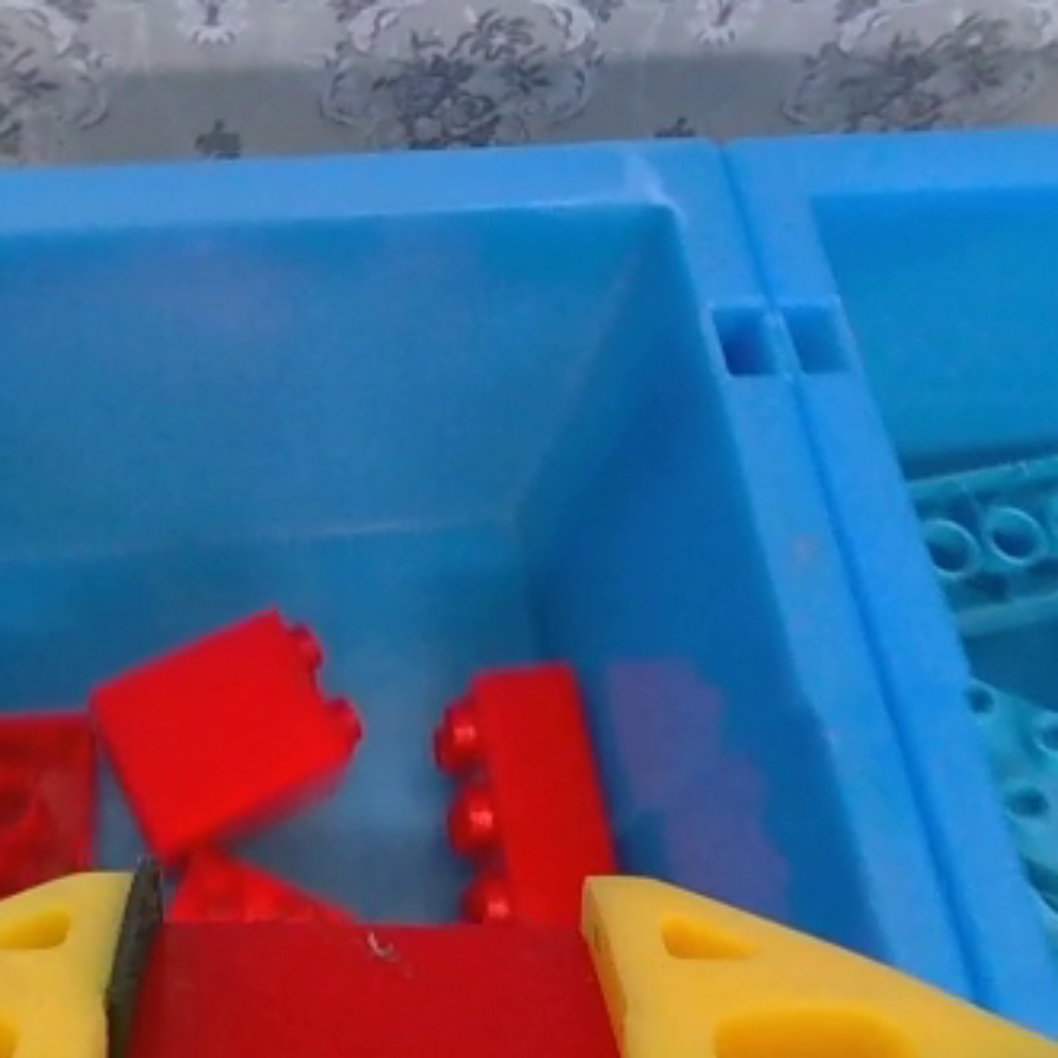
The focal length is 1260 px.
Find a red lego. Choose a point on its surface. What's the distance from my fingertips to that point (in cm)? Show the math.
Where the fingertips would meet: pixel (362, 956), depth ≈ 9.3 cm
Red lego: pixel (218, 730), depth ≈ 22.5 cm
Ahead = object depth - fingertip depth = 22.5 - 9.3 = 13.2 cm
Right of the fingertips ≈ -2.4 cm
Down from the fingertips ≈ 0.9 cm
Distance = sqrt(ahead^2 + right^2 + down^2) = sqrt(13.2^2 + (-2.4)^2 + 0.9^2) = 13.4 cm
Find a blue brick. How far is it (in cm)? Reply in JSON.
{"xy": [1043, 538], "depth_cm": 26.5}
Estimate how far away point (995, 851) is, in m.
0.147
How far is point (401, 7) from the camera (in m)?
0.274
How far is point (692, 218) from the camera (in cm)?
18.5
